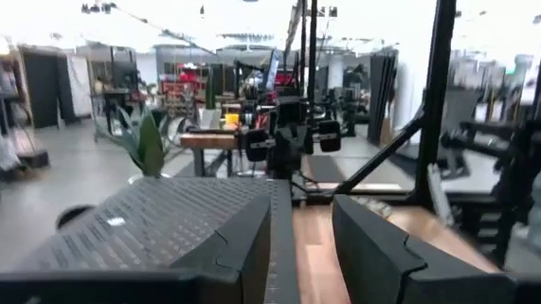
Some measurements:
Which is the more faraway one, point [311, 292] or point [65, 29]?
Point [65, 29] is deeper.

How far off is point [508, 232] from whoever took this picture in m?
The camera is 0.78 metres from point [508, 232].

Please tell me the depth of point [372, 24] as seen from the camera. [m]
The camera is 4.47 metres from point [372, 24].

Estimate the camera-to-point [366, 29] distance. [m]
Its depth is about 4.49 metres.

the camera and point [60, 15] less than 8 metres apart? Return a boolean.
True

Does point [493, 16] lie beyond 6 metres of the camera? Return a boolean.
False

